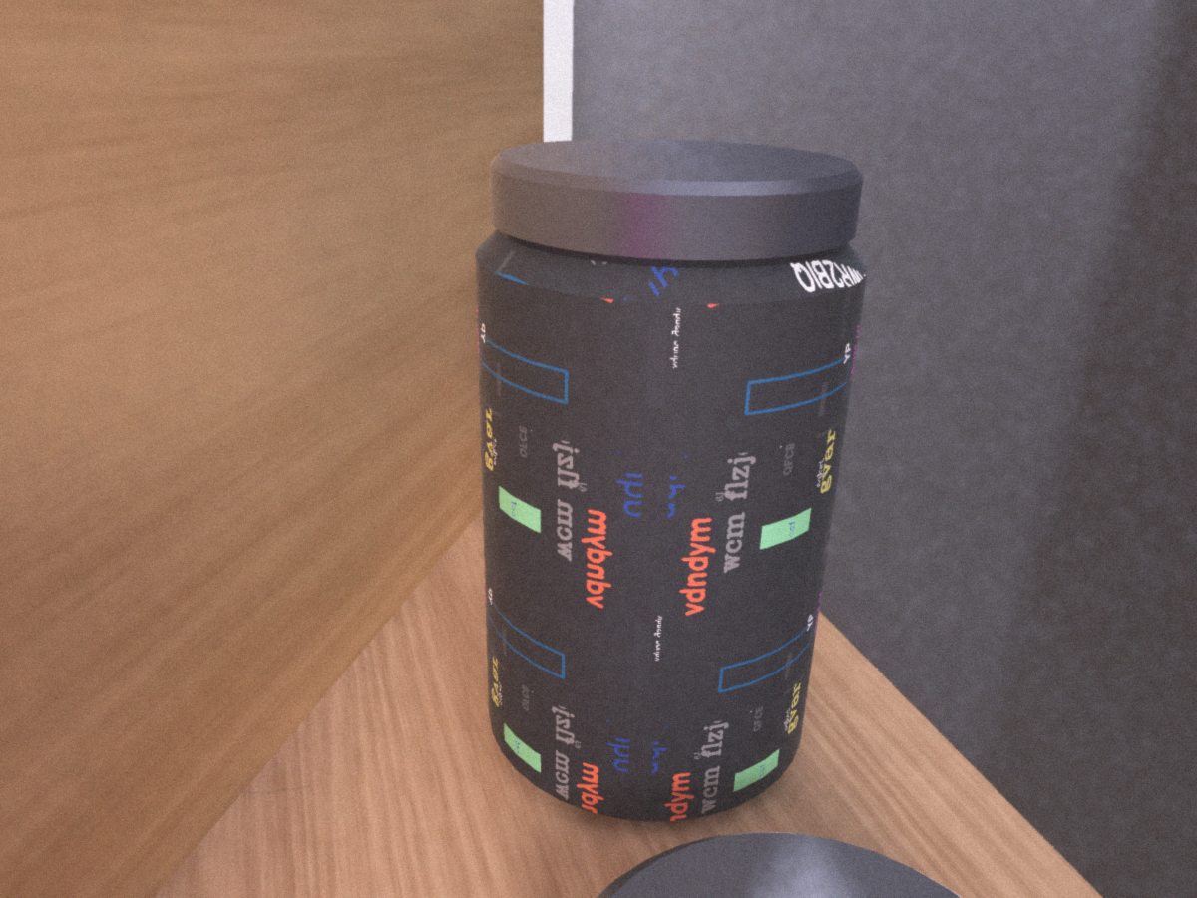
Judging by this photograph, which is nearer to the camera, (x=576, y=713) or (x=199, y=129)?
(x=199, y=129)

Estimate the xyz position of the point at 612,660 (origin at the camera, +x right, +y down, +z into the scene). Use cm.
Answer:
(0.3, 4.4, 19.2)

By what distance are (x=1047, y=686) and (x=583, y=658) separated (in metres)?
0.216

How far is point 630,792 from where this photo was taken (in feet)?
0.674

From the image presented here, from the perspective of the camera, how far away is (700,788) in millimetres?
206

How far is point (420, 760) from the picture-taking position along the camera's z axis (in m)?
0.233

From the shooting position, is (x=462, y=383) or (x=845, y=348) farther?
(x=462, y=383)

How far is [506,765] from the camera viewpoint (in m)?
0.232

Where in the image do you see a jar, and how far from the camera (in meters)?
(660,459), 0.172 meters

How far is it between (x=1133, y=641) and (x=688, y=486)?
0.200 meters

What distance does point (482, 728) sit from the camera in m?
0.244

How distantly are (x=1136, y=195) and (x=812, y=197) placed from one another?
16.7 centimetres

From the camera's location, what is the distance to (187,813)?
202 mm

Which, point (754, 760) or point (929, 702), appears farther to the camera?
point (929, 702)

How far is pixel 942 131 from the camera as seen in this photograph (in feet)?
1.145

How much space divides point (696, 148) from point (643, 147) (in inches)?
0.46

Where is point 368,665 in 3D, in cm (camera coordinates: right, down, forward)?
(-6.6, 6.2, 26.7)

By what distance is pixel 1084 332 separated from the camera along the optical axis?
0.977 ft
